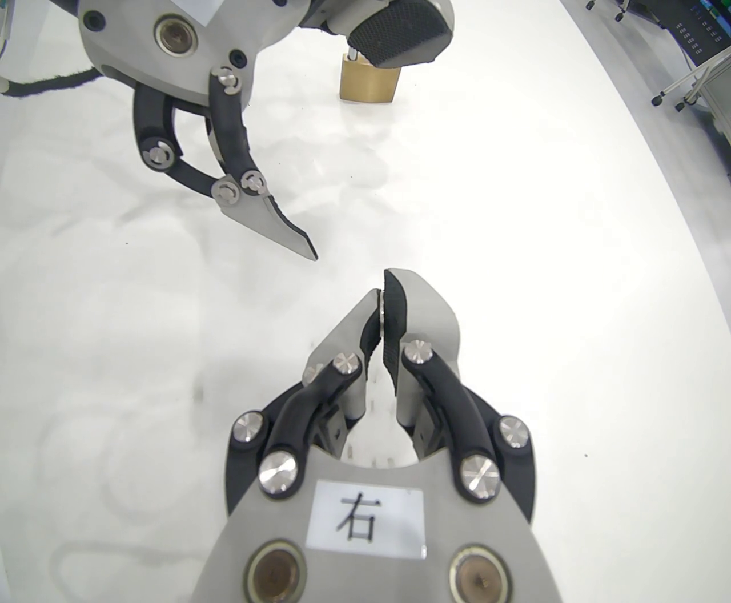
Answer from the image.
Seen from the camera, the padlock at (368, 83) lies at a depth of 208 millimetres.
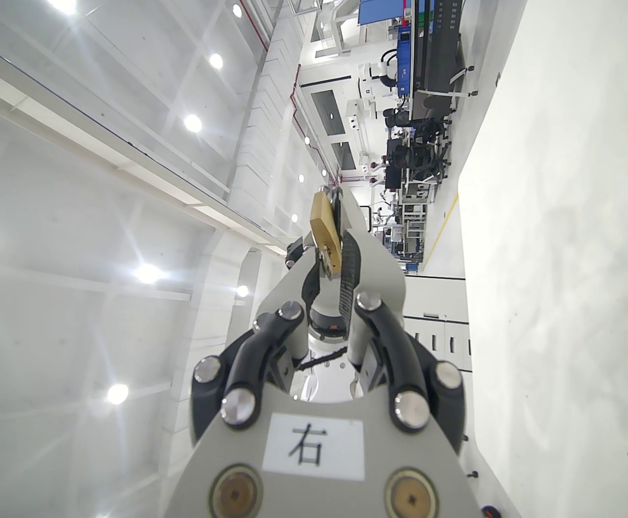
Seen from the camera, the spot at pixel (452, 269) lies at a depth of 3505 millimetres.
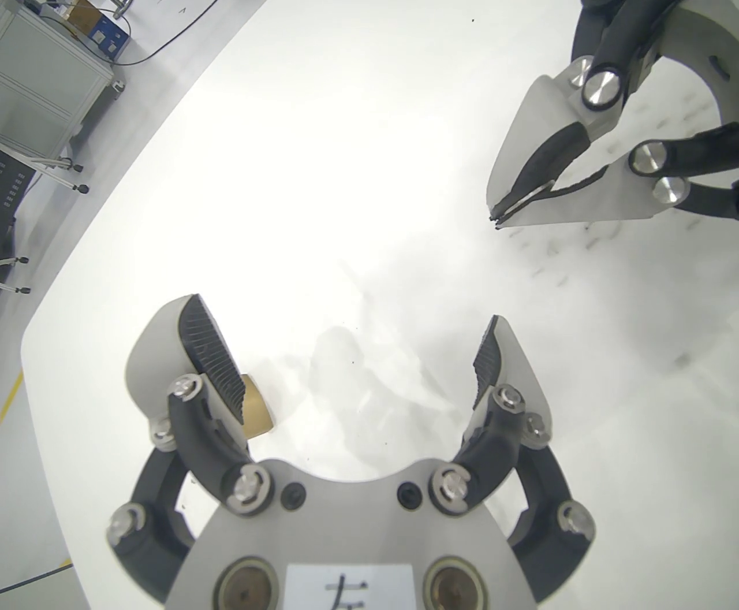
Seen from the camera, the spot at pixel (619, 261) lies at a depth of 134 millimetres.
